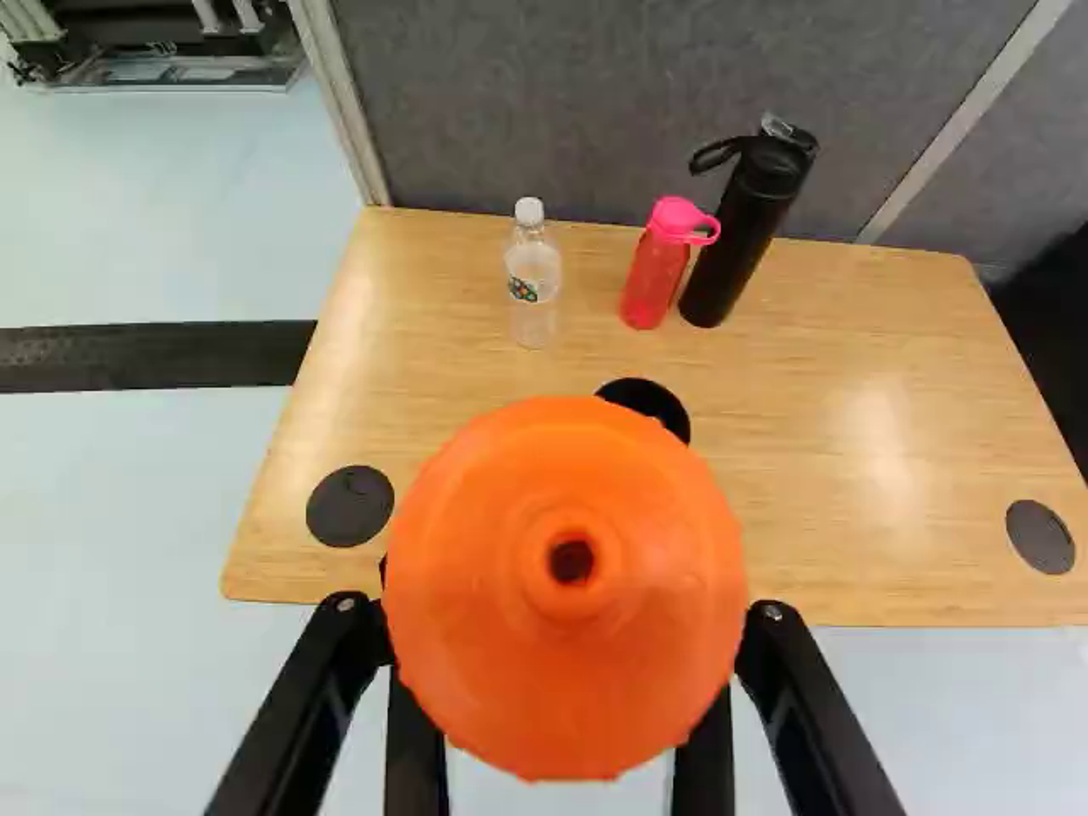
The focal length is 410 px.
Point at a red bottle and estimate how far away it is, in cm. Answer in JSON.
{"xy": [657, 274], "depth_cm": 50.8}
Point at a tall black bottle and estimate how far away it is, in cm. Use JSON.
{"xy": [743, 232], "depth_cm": 46.1}
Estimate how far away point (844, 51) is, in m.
0.491
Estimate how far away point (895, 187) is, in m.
0.641
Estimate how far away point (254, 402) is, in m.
1.313
